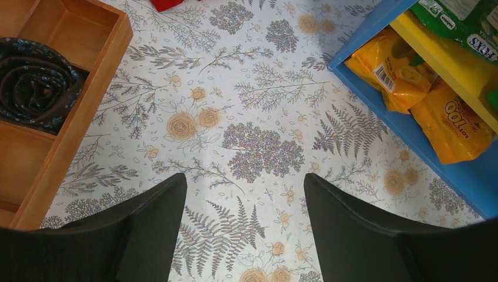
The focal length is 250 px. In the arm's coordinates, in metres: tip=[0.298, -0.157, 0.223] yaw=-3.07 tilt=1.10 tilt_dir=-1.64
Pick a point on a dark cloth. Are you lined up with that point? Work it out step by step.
Dark cloth: at (42, 82)
Going straight down, the gripper lands at: (205, 187)
Gap right in the picture ≈ -0.194 m
Gap up in the picture ≈ 0.113 m
Picture right, in the arm's axes = (cos(yaw), sin(yaw)) = (cos(-3.07), sin(-3.07)) = (-0.997, -0.072)
Picture up, in the arm's axes = (-sin(yaw), cos(yaw)) = (0.072, -0.997)
Move = gap right × picture right + gap up × picture up = -0.194 × (-0.997, -0.072) + 0.113 × (0.072, -0.997) = (0.202, -0.099) m
Goal = tip + move = (0.298, -0.157) + (0.202, -0.099) = (0.500, -0.256) m
Length of the move = √(0.202² + (-0.099)²) = 0.225 m
Lined up (within 0.02 m)? 0.225 ≥ 0.02, so no
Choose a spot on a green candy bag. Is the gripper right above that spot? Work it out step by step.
Green candy bag: at (460, 20)
Going straight down, the gripper lands at: (205, 187)
Gap right in the picture ≈ 0.282 m
Gap up in the picture ≈ 0.199 m
Picture right, in the arm's axes = (cos(yaw), sin(yaw)) = (cos(-3.07), sin(-3.07)) = (-0.997, -0.072)
Picture up, in the arm's axes = (-sin(yaw), cos(yaw)) = (0.072, -0.997)
Move = gap right × picture right + gap up × picture up = 0.282 × (-0.997, -0.072) + 0.199 × (0.072, -0.997) = (-0.267, -0.219) m
Goal = tip + move = (0.298, -0.157) + (-0.267, -0.219) = (0.031, -0.376) m
Length of the move = √((-0.267)² + (-0.219)²) = 0.345 m
Lined up (within 0.02 m)? 0.345 ≥ 0.02, so no
